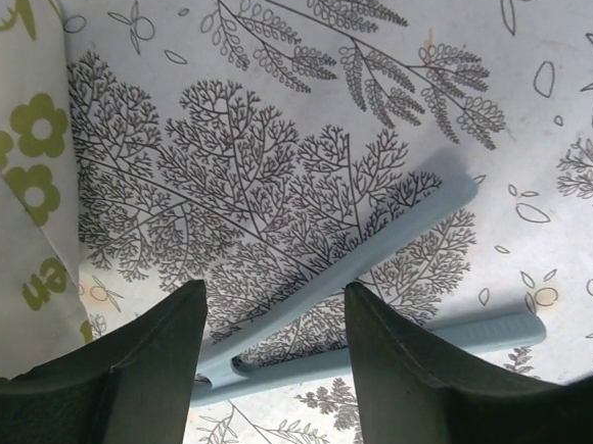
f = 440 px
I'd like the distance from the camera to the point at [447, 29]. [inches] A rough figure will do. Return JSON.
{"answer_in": 4}
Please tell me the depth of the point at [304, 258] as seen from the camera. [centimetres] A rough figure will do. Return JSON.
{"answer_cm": 15}
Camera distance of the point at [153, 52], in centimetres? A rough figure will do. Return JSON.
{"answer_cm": 12}
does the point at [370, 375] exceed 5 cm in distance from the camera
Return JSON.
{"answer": true}
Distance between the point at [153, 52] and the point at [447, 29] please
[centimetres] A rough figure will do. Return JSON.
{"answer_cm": 8}
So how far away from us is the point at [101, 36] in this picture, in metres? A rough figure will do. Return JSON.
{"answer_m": 0.12}
